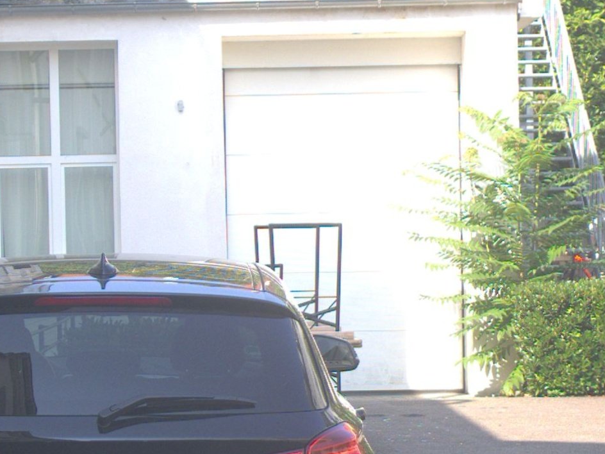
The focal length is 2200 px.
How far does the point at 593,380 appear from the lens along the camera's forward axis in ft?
66.1

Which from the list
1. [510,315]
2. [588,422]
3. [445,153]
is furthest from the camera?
[445,153]

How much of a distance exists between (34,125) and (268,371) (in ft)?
55.3

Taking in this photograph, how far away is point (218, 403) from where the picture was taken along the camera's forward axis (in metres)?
6.00

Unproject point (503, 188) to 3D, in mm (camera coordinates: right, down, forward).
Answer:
(2004, -377, 22058)

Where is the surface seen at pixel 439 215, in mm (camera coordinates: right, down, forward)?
(1418, -117, 22795)

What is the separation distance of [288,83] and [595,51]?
11.4 m

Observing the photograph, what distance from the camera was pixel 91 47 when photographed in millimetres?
22329

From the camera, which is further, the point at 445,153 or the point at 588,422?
the point at 445,153

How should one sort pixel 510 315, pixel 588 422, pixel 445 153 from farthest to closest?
1. pixel 445 153
2. pixel 510 315
3. pixel 588 422

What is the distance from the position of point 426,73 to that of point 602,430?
670 centimetres

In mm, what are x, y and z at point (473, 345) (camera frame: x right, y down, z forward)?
(1764, 1217, 22788)

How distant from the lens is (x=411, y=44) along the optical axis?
22662mm

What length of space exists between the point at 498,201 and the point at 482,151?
0.66 m

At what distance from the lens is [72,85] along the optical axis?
73.2 ft

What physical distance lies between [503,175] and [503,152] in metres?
0.23

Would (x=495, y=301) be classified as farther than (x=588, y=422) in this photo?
Yes

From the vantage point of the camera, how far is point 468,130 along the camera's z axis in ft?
74.8

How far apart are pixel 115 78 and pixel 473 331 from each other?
4.51 meters

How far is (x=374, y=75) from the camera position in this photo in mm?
22758

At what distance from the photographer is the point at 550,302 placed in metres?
20.2

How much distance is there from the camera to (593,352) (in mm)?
20072

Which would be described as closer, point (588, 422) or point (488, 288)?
point (588, 422)
